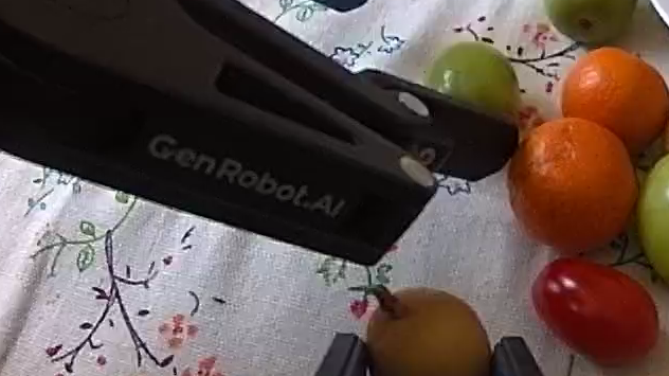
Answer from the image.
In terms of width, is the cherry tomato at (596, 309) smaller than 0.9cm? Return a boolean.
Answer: false
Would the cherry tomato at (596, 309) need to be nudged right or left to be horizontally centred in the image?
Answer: left
